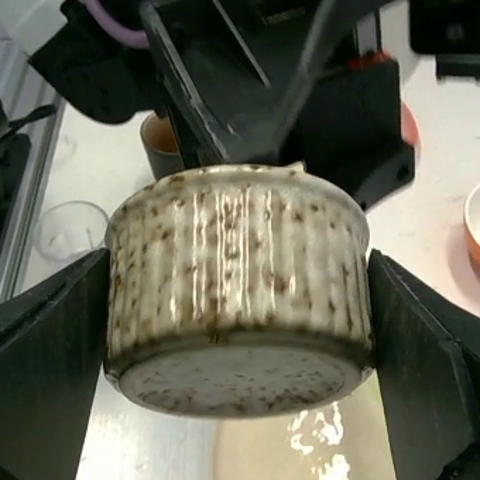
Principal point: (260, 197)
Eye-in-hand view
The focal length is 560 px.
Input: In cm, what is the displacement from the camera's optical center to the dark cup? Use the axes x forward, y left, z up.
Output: (53.9, 9.8, 5.5)
